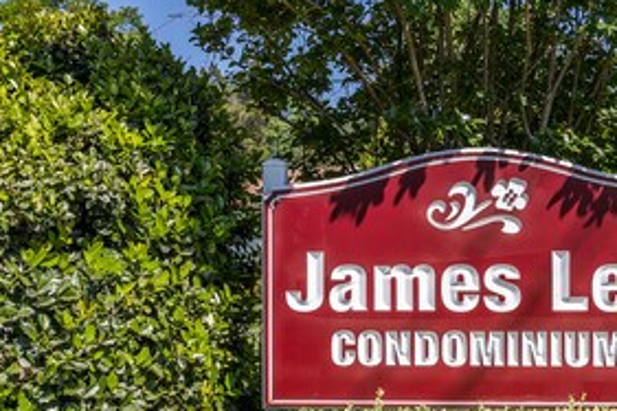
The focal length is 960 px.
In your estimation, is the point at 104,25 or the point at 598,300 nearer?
the point at 598,300

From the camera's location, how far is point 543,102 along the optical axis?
6.42 metres

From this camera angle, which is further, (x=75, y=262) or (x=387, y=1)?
(x=387, y=1)

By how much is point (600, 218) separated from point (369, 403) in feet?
5.37

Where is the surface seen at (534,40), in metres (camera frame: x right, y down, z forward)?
(1.52, -1.11, 6.43)

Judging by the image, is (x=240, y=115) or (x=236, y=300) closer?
(x=236, y=300)

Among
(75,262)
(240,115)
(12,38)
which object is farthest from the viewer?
(240,115)

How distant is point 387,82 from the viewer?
6.68 metres

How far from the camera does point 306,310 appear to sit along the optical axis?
5.26 metres

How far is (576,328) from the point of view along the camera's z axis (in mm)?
5095

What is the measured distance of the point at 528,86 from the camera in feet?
21.4

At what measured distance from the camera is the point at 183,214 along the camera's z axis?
5.14 meters

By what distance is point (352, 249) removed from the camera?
532 centimetres

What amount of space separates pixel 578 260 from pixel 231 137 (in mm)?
2138

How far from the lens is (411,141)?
6.46m

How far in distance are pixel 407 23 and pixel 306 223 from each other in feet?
5.25

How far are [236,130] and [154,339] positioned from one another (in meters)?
1.51

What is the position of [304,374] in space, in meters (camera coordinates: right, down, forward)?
(-0.02, 0.92, 5.21)

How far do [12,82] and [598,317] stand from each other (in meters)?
3.41

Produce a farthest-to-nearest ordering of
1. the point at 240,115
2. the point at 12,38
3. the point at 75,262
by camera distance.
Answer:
the point at 240,115 > the point at 12,38 > the point at 75,262

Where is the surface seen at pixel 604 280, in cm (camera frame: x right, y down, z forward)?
(163, 41, 512)

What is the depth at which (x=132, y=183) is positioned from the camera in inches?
199

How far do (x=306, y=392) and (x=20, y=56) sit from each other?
2.47 metres
